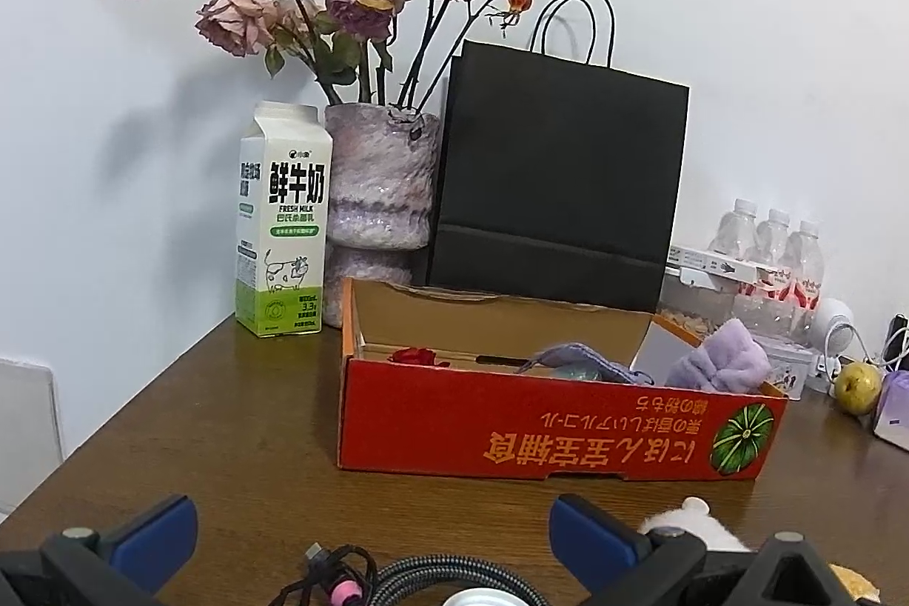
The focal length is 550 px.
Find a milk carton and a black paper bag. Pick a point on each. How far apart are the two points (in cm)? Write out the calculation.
Milk carton: at (284, 147), depth ≈ 48.7 cm
Black paper bag: at (559, 164), depth ≈ 51.8 cm
Offset across the image ≈ 27.4 cm
Depth offset = 51.8 - 48.7 = 3.1 cm
Distance = sqrt(offset across the image^2 + depth offset^2) = sqrt(27.4^2 + 3.1^2) = 27.6 cm
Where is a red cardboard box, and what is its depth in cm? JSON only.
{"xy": [469, 418], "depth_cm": 31.2}
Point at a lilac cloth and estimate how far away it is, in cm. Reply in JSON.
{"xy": [728, 361], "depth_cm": 34.4}
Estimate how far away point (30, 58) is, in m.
0.615
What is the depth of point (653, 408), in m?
0.316
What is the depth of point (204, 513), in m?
0.270
